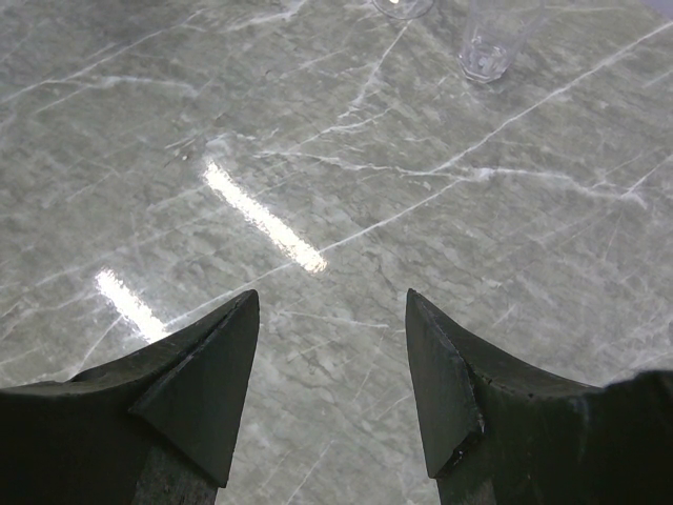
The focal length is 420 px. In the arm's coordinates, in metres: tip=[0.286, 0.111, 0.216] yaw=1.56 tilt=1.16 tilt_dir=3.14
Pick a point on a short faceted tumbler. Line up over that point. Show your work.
Short faceted tumbler: pixel (498, 28)
Going straight down, the gripper lands at: (343, 340)
Offset right in the image ~ 0.160 m
Offset up in the image ~ 0.316 m
Image right, in the arm's axes = (cos(yaw), sin(yaw)) = (cos(1.56), sin(1.56)) = (0.011, 1.000)
Image up, in the arm's axes = (-sin(yaw), cos(yaw)) = (-1.000, 0.011)
Move = offset right * image right + offset up * image up = 0.160 * (0.011, 1.000) + 0.316 * (-1.000, 0.011) = (-0.314, 0.163) m
Goal = tip + move = (0.286, 0.111) + (-0.314, 0.163) = (-0.028, 0.274) m
Distance to move = sqrt((-0.314)**2 + 0.163**2) = 0.354 m
Lined up already (within 0.02 m)? 0.354 >= 0.02, so no
